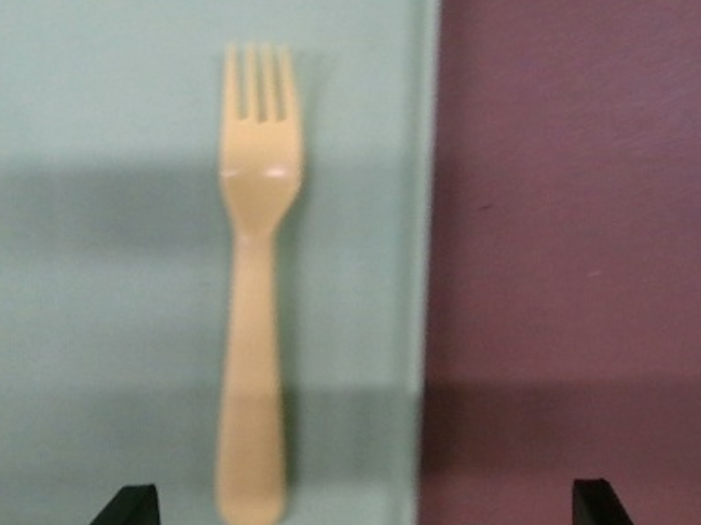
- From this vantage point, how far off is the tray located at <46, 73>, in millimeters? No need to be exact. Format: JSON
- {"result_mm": 230}
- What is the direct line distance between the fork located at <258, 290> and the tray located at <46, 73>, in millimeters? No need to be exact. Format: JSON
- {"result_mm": 97}
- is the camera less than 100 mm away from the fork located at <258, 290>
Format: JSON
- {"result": false}
